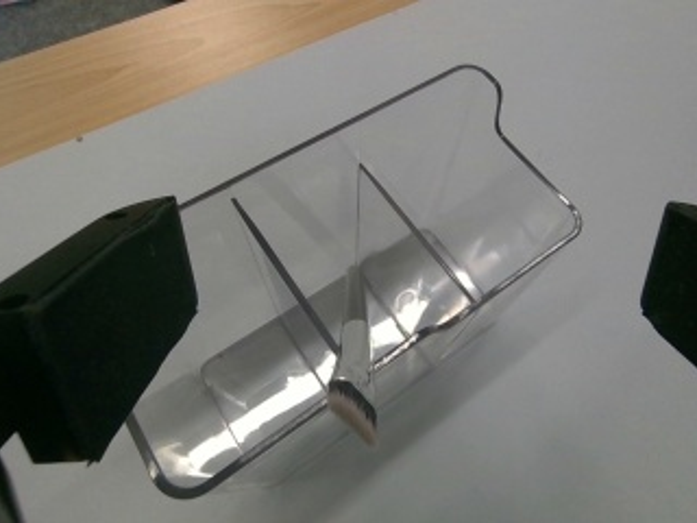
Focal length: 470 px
[INFO] the spot at column 423, row 147–the spot at column 558, row 393 distance (mm): 122
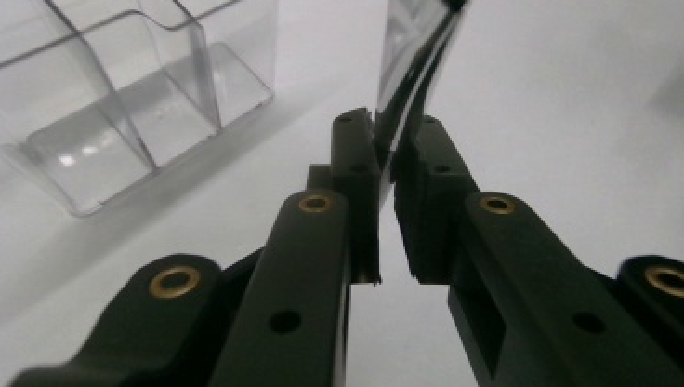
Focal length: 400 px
[INFO] the spot at column 69, row 216–the spot at column 127, row 155 distance (mm): 46
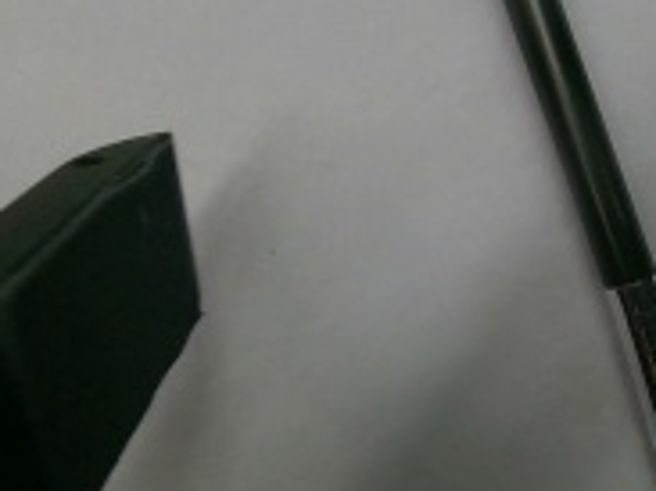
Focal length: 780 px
[INFO] the thin black brush @ column 582, row 123–the spot at column 575, row 263 distance (mm): 20
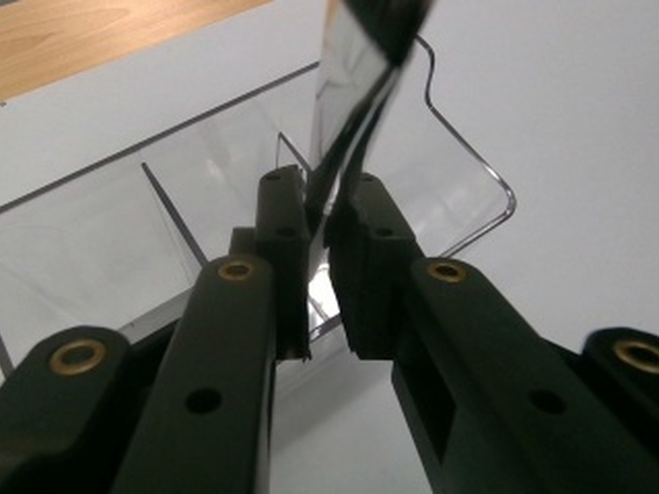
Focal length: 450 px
[INFO] the spot at column 414, row 169–the spot at column 577, row 299 distance (mm): 98
